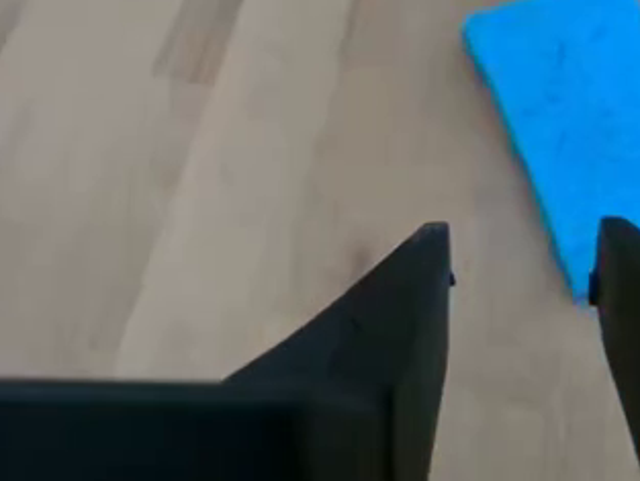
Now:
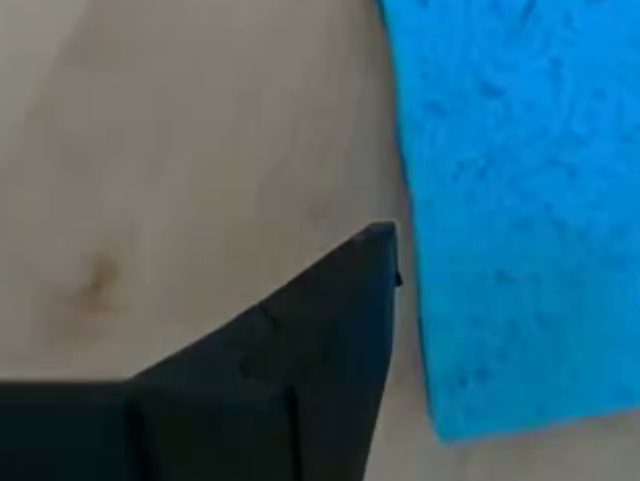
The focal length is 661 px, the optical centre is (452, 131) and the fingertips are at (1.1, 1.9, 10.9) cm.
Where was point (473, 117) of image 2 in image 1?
[552, 119]
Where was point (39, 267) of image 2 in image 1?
[319, 259]
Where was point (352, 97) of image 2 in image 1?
[479, 131]
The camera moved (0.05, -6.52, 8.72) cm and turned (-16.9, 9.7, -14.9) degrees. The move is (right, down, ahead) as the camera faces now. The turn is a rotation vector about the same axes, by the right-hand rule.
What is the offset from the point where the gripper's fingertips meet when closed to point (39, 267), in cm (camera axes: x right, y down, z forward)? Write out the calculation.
In image 1: (319, 259)
Lens distortion: small
With the camera's turn undone = (319, 259) rotated by (16.9, -9.7, 14.9) degrees = (194, 10)
Parallax in y = 10 - 267 = -257 px
Pixels from centre = 10 - 131 = -121 px
Depth = (focal length × move down - pixels from centre × move ahead) / parallax = (661 × (-6.52) - (-121) × 8.72) / (-257) = (-4309.72 - (-1055.12)) / (-257) = -3254.6 / (-257) = 12.7 cm
Right of the camera = (x - centre x) × depth / focal length = (39 - 452) × 12.7 / 661 = -7.9 cm
Down from the camera = (y - centre y) × depth / focal length = (267 - 131) × 12.7 / 661 = 2.6 cm
Offset = (right, down, depth) - fingertips = (-7.9, 2.6, 12.7) - (1.1, 1.9, 10.9) = (-9.0, 0.7, 1.8) cm
Is that point where the fingertips would close? no
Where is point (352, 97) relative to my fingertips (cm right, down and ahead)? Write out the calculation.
In image 1: (479, 131)
Lens distortion: small
With the camera's turn undone = (479, 131) rotated by (16.9, -9.7, 14.9) degrees = (391, -76)
Parallax in y = -76 - 97 = -173 px
Pixels from centre = -76 - 131 = -207 px
Depth = (focal length × move down - pixels from centre × move ahead) / parallax = (661 × (-6.52) - (-207) × 8.72) / (-173) = (-4309.72 - (-1805.04)) / (-173) = -2504.68 / (-173) = 14.5 cm
Right of the camera = (x - centre x) × depth / focal length = (352 - 452) × 14.5 / 661 = -2.2 cm
Down from the camera = (y - centre y) × depth / focal length = (97 - 131) × 14.5 / 661 = -0.7 cm
Offset = (right, down, depth) - fingertips = (-2.2, -0.7, 14.5) - (1.1, 1.9, 10.9) = (-3.3, -2.6, 3.6) cm
Is that point where the fingertips would close? no
